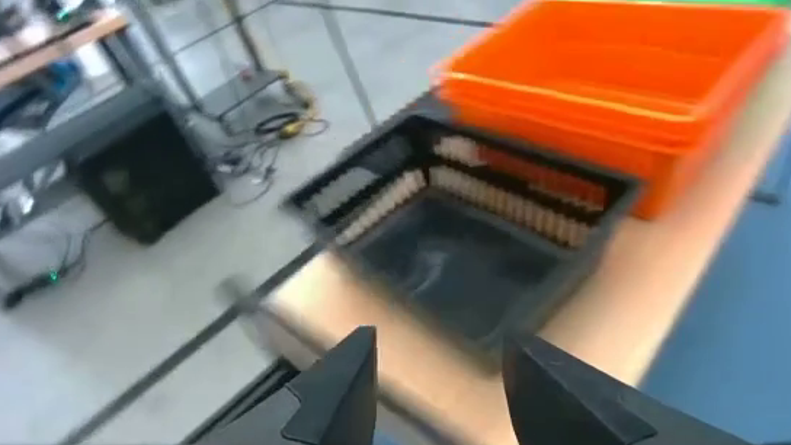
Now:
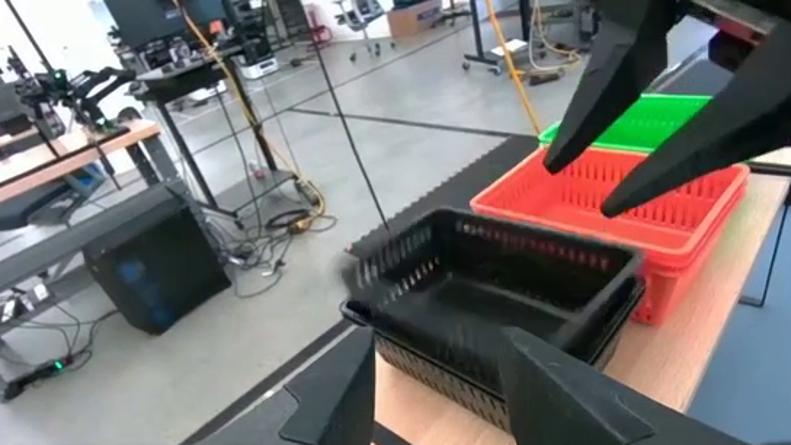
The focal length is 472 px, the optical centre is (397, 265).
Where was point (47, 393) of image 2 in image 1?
[45, 304]
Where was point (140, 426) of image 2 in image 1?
[138, 334]
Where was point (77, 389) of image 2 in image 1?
[75, 300]
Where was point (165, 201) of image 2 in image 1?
[142, 104]
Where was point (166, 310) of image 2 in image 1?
[155, 220]
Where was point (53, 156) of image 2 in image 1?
[11, 52]
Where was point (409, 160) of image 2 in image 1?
[405, 57]
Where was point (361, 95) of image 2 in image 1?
out of view
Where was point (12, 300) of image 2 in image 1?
out of view
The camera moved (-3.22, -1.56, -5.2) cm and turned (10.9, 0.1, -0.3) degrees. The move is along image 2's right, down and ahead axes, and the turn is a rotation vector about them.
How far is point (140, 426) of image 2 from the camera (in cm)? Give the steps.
Match in image 1: (138, 334)
Lens distortion: small
Without the rotation = (138, 334) rotated by (-10.9, -0.1, 0.3) degrees = (124, 428)
Shift in x = 124 - 140 = -16 px
Pixels from centre = 124 - 397 = -273 px
Depth = (focal length * move right - pixels from centre * move ahead) / shift = (472 * (-3.22) - (-273) * (-5.2)) / (-16) = (-1519.84 - 1419.6) / (-16) = -2939.44 / (-16) = 183.7 cm
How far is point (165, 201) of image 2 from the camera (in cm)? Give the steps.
Match in image 1: (142, 104)
Lens distortion: small
Without the rotation = (142, 104) rotated by (-10.9, -0.1, 0.3) degrees = (153, 198)
Shift in x = 153 - 165 = -12 px
Pixels from centre = 153 - 397 = -244 px
Depth = (focal length * move right - pixels from centre * move ahead) / shift = (472 * (-3.22) - (-244) * (-5.2)) / (-12) = (-1519.84 - 1268.8) / (-12) = -2788.64 / (-12) = 232.4 cm
